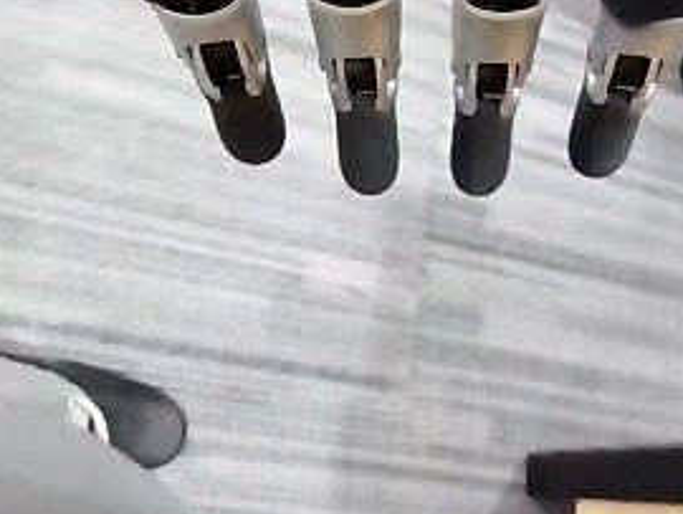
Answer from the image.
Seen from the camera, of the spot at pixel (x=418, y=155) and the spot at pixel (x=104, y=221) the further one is the spot at pixel (x=418, y=155).
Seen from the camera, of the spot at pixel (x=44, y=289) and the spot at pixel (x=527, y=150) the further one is the spot at pixel (x=527, y=150).
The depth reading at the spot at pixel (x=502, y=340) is 713 mm.
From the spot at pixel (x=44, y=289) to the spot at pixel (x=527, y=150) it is 464 mm.
